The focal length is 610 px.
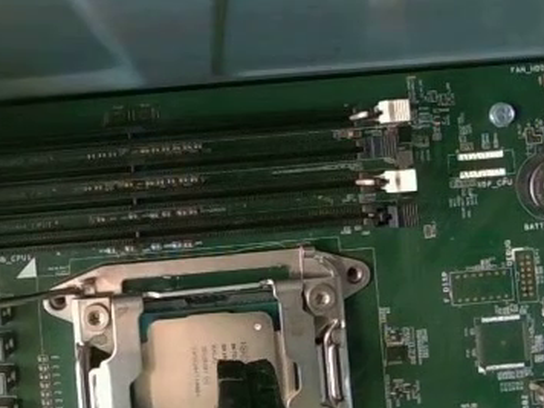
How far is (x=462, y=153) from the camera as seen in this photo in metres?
0.200

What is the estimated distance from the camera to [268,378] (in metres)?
0.150

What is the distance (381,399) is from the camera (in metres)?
0.202

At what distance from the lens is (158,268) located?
0.624 ft

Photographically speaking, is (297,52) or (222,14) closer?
(222,14)

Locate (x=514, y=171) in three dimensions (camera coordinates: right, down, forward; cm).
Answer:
(7.8, -1.1, 20.3)

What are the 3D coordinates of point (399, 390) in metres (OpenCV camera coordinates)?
(0.040, 0.059, 0.202)

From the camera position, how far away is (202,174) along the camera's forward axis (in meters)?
0.190

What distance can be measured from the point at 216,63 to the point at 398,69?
0.219 ft

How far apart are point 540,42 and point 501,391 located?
11.0 cm

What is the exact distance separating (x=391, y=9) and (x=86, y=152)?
0.353ft

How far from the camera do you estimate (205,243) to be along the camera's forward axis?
0.192 m

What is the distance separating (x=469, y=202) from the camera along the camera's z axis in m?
0.201

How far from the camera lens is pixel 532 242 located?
204mm

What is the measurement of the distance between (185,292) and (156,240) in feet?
0.061

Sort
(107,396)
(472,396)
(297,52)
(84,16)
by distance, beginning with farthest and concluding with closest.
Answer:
(472,396)
(107,396)
(297,52)
(84,16)

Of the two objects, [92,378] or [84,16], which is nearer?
[84,16]

